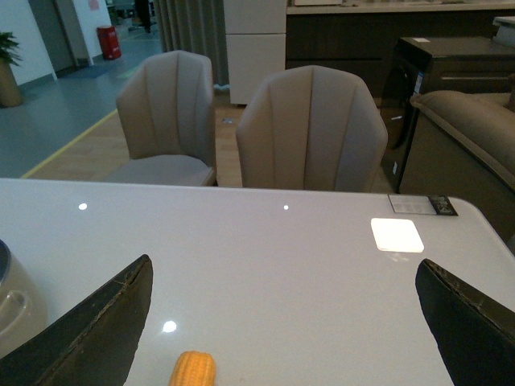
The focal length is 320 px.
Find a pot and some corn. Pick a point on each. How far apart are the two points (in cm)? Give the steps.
Pot: at (12, 313), depth ≈ 37.7 cm
Corn: at (193, 370), depth ≈ 37.0 cm
Difference in the image plane ≈ 22.6 cm
Depth difference = 37.7 − 37.0 = 0.7 cm
Distance = √(difference in the image plane² + depth difference²) = √(22.6² + 0.7²) = 22.6 cm
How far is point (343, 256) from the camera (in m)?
0.608
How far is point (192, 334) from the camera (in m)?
0.464
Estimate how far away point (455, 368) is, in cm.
8.3
